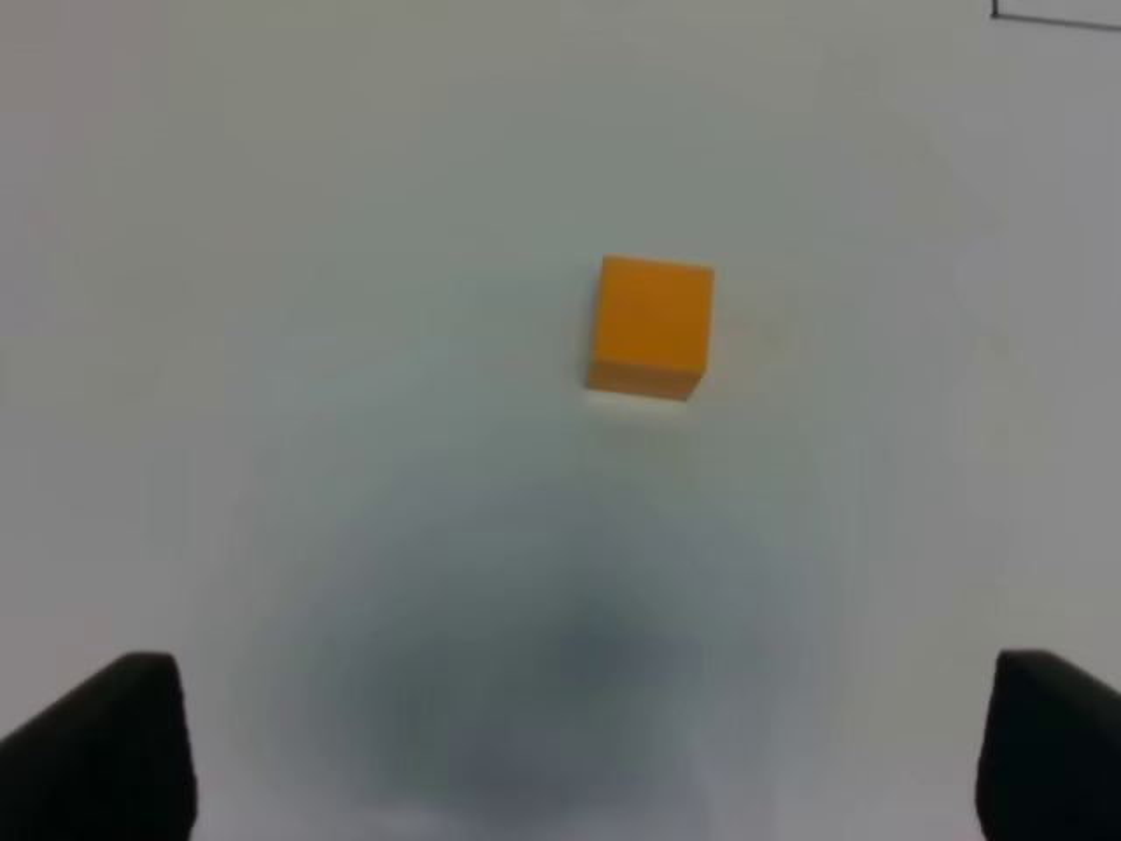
Does a 2 centimeters opening suffice to grasp the orange cube across its width? Write 1 for yes and 0 for no.
0
please estimate depth for the orange cube
I need it in cm. A rough figure will do.
37 centimeters
